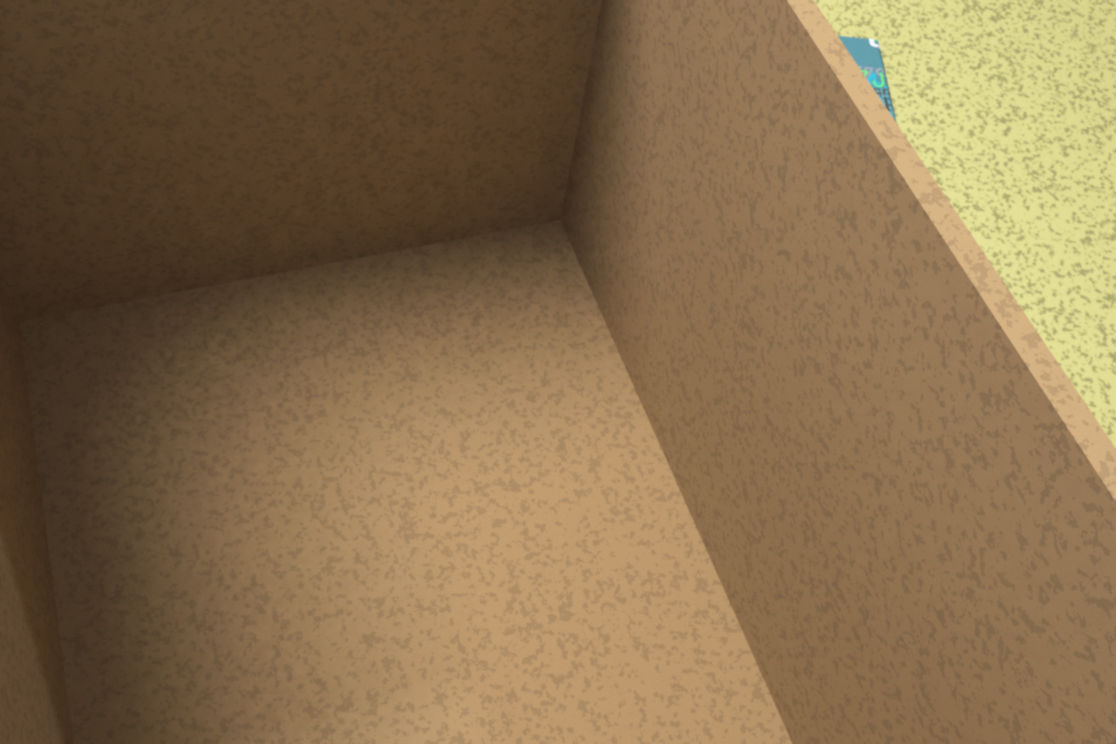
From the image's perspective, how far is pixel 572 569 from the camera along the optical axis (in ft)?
1.135

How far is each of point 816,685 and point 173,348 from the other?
22.6 cm

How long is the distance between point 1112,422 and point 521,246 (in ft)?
3.344

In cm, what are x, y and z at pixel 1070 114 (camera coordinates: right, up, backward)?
(67.4, 33.9, -149.4)

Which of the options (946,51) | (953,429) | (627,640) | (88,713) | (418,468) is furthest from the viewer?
(946,51)

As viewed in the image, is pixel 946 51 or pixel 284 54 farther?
pixel 946 51

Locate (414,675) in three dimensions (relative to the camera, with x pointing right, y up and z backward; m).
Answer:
(-0.041, -0.086, -0.322)

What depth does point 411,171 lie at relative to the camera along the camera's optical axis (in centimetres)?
37.3

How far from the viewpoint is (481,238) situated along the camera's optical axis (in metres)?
0.413

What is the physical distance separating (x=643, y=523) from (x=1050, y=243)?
116.6 centimetres

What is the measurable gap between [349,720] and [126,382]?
0.434 ft

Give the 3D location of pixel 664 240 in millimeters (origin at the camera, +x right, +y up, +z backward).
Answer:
(31, 39, -334)

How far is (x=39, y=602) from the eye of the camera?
0.299 metres

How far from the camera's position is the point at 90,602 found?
0.322 m

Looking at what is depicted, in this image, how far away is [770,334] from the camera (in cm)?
28.4

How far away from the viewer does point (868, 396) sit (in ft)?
0.809

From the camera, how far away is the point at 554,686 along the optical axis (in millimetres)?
326

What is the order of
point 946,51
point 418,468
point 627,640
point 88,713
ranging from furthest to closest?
point 946,51, point 418,468, point 627,640, point 88,713

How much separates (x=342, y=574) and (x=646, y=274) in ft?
0.425

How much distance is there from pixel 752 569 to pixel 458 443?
102 millimetres

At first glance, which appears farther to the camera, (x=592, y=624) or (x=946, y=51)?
(x=946, y=51)

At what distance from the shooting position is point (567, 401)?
37.9 cm

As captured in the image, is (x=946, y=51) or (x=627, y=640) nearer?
(x=627, y=640)
